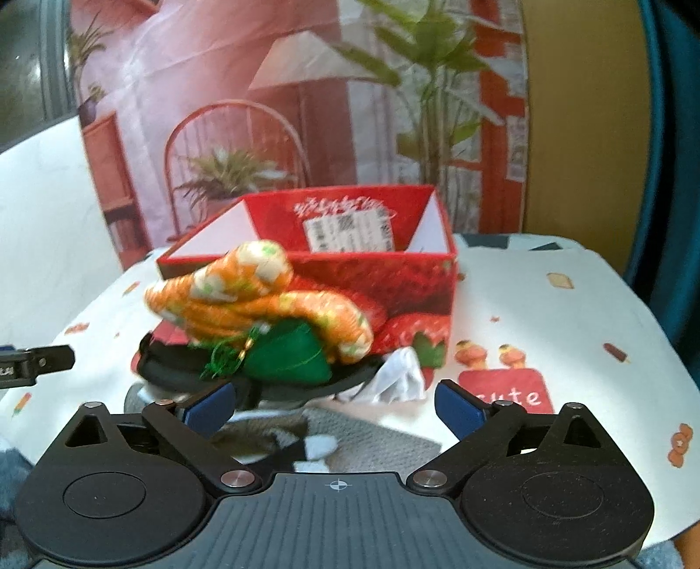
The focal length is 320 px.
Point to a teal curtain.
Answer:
(674, 175)

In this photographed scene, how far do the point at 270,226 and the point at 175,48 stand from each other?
60.5cm

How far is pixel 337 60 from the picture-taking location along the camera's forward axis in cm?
56.3

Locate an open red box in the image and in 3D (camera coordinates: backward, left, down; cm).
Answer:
[350,263], at (-27.9, -1.3, -3.6)

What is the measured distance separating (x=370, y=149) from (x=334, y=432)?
629 mm

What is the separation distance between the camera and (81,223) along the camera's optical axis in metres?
0.965

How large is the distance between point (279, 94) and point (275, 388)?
0.659 metres

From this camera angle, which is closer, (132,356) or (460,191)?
(132,356)

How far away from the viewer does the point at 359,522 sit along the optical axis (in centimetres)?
4.6

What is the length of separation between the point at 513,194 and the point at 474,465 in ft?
2.519

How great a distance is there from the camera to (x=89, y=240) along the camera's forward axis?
1011mm

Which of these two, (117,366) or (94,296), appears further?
(94,296)

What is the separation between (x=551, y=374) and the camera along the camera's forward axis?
0.961ft

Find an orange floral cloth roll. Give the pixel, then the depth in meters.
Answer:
(257, 303), 0.273 meters

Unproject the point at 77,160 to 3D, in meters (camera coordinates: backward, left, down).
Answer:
(-0.868, 0.983, -0.556)

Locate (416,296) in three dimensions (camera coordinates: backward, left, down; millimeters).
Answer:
(-283, -71, -9)

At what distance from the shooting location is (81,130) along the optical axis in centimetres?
71.7

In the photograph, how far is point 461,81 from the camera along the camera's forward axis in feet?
1.766

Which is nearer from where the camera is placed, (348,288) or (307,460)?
(307,460)

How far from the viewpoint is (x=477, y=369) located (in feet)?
1.051

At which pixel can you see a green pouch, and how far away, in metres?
(289, 360), 0.267 metres
